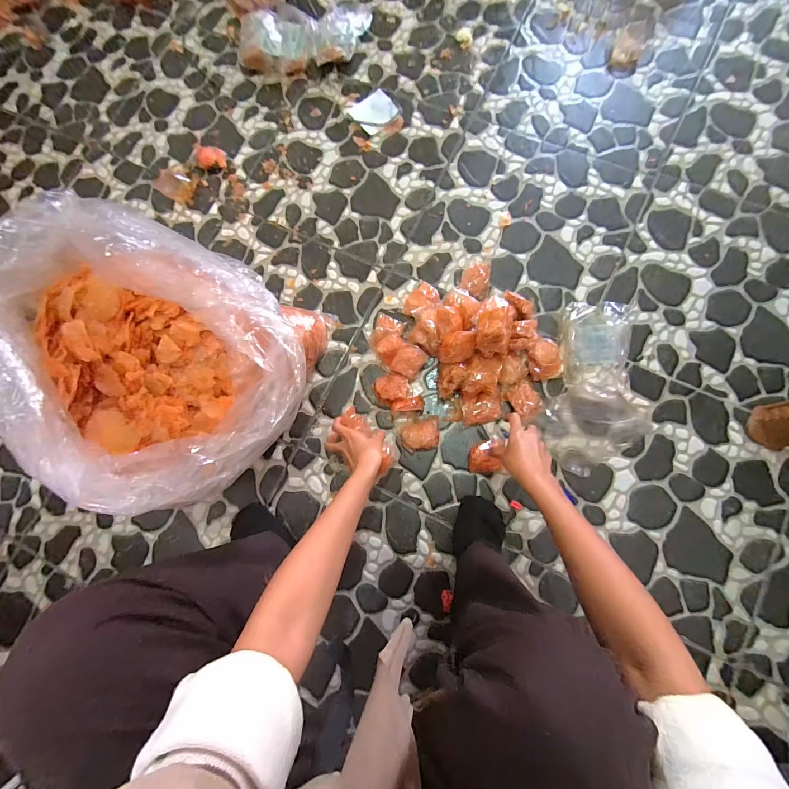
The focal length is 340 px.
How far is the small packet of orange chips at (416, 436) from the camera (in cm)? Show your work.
Endpoints: (397, 434), (439, 434)
Actual span ≈ 7.9 cm
Span in the image = 439 − 397 = 42 px
Distance = focal length × actual span / span in the image = 340 × 7.9 / 42 = 64.0 cm
